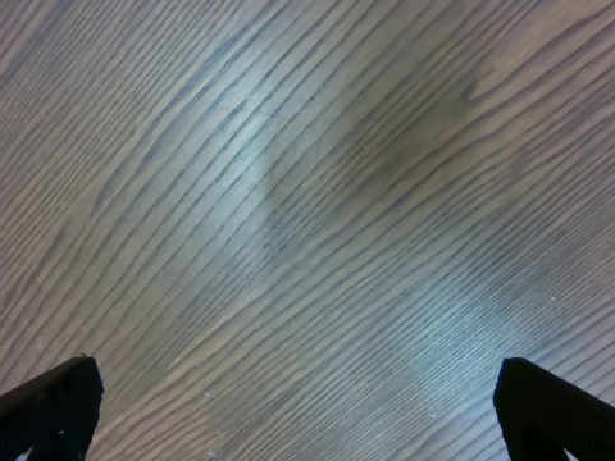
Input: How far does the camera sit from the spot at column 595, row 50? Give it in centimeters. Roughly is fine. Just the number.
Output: 24
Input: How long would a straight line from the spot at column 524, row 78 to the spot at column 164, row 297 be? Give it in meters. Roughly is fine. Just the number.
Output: 0.26
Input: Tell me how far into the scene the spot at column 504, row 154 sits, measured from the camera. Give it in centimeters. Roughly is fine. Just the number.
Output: 25
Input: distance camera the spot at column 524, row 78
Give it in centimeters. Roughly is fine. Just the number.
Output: 24
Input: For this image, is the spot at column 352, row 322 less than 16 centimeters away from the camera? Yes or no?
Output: No
